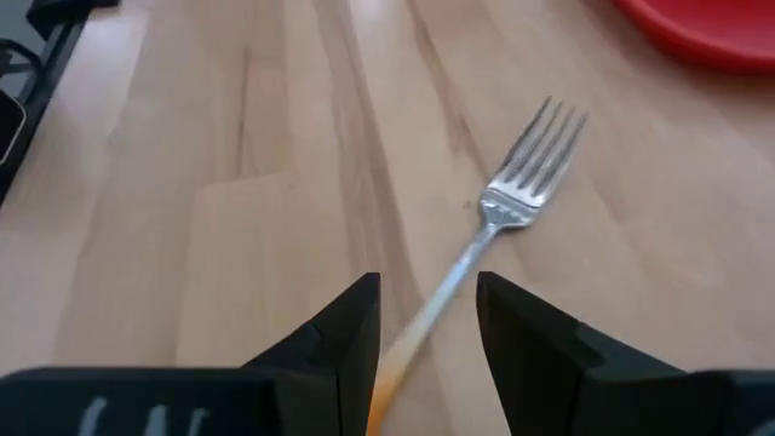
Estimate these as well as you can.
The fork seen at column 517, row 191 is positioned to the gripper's right.
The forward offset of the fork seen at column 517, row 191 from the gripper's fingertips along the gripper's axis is 7.7 centimeters.
